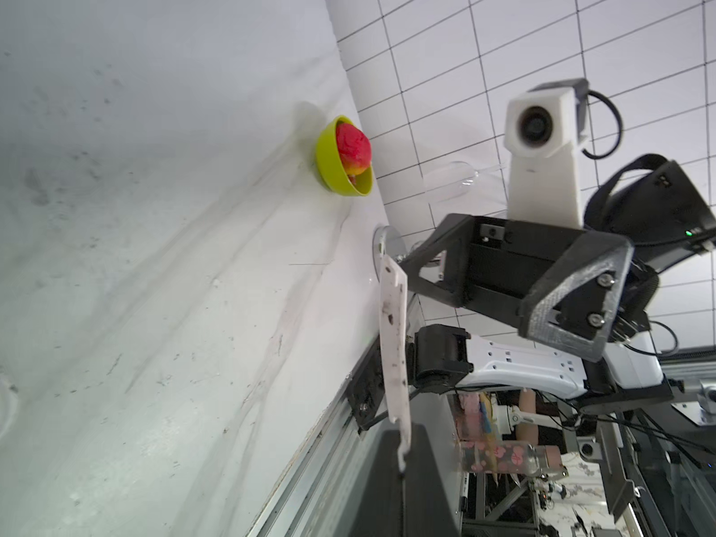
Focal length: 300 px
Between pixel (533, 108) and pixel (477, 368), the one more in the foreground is pixel (533, 108).
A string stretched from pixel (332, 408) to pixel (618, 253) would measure fourteen inches.
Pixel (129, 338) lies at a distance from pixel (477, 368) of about fifteen inches.
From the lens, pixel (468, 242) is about eight inches away.
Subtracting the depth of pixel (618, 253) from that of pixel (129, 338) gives three inches.
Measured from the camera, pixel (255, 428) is twelve inches away.
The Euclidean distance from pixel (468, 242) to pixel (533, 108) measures three inches.
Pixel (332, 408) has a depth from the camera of sixteen inches.
